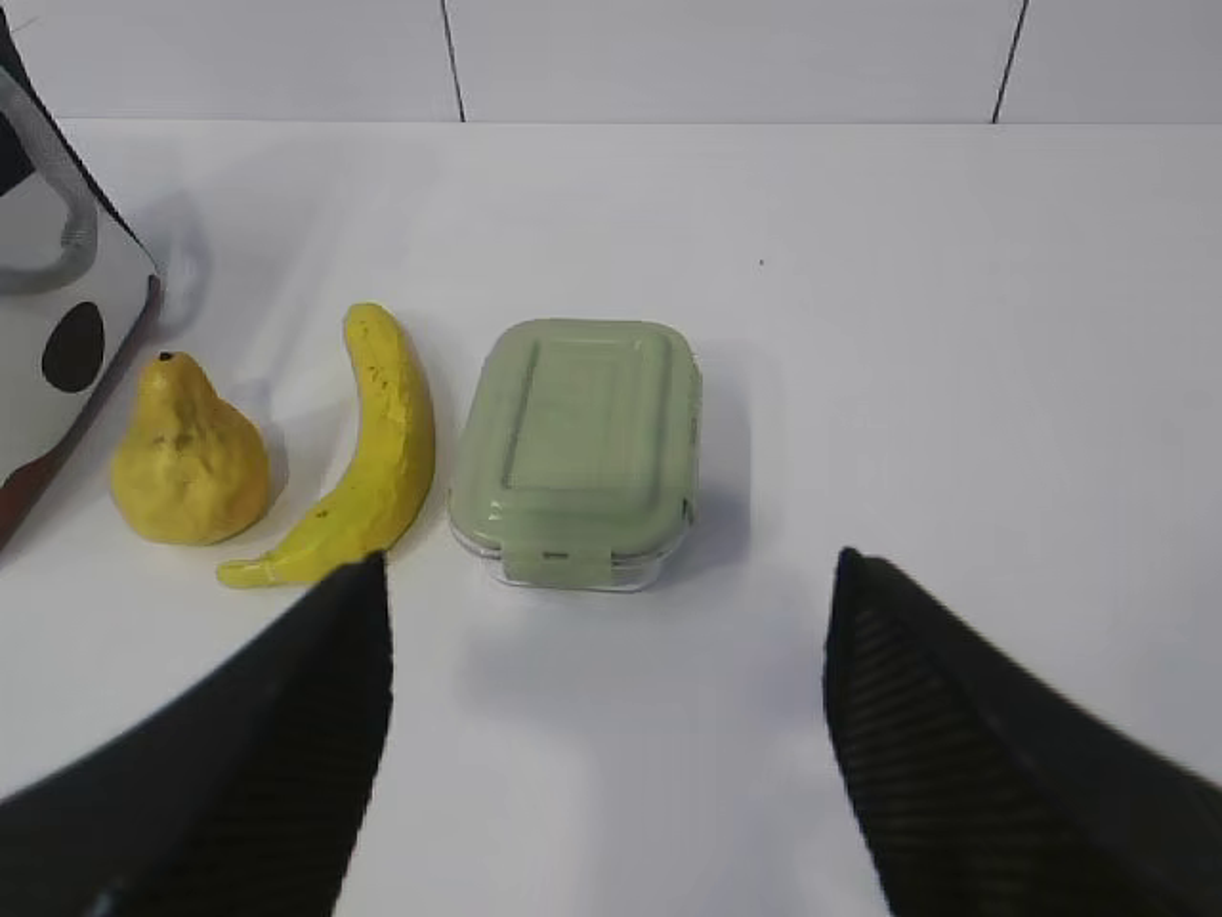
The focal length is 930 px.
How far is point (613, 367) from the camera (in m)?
0.44
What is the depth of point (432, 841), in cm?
35.7
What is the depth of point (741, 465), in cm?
47.4
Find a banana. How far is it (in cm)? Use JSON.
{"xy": [365, 480], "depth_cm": 43.4}
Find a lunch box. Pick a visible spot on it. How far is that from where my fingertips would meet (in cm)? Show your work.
Where the fingertips would meet: at (606, 619), depth ≈ 12.1 cm
Lunch box: at (577, 446), depth ≈ 41.0 cm
Forward = object depth - fingertip depth = 41.0 - 12.1 = 28.9 cm
Right of the fingertips ≈ -1.5 cm
Down from the fingertips ≈ -1.5 cm
Straight-line distance = √(forward² + right² + down²) = √(28.9² + (-1.5)² + (-1.5)²) = 29.0 cm
